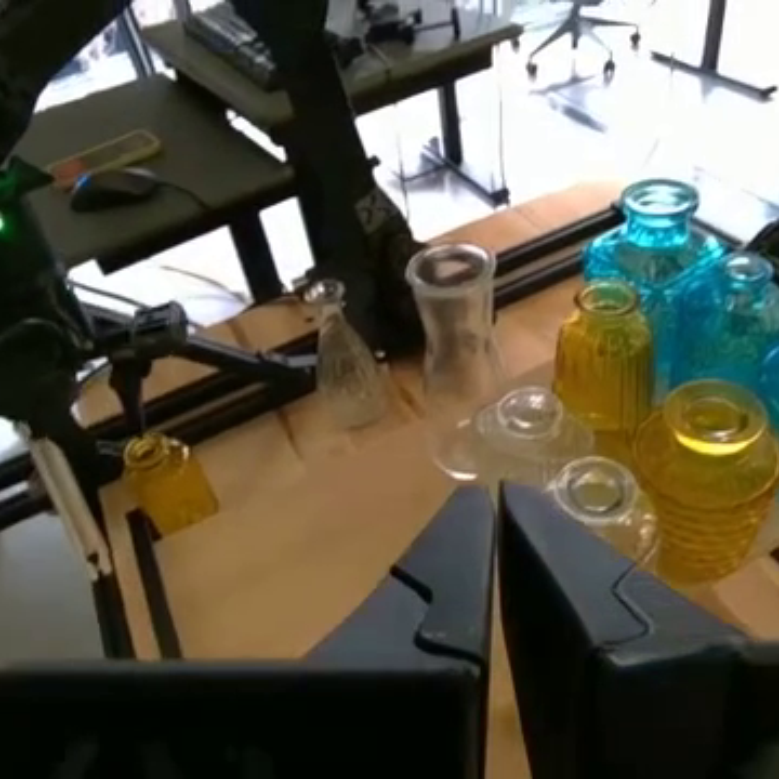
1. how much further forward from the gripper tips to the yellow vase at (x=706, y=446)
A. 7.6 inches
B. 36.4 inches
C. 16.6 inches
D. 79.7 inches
A. 7.6 inches
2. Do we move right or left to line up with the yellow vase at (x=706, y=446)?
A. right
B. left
A. right
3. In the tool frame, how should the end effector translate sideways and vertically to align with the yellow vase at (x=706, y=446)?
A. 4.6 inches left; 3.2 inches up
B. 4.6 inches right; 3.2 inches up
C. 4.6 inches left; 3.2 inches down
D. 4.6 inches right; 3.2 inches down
D. 4.6 inches right; 3.2 inches down
